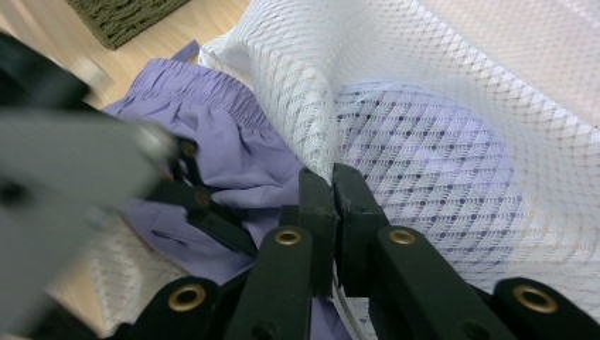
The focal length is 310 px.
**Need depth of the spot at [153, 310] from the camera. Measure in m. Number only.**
0.054

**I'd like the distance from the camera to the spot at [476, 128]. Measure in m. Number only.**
0.197

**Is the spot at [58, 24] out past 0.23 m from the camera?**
yes

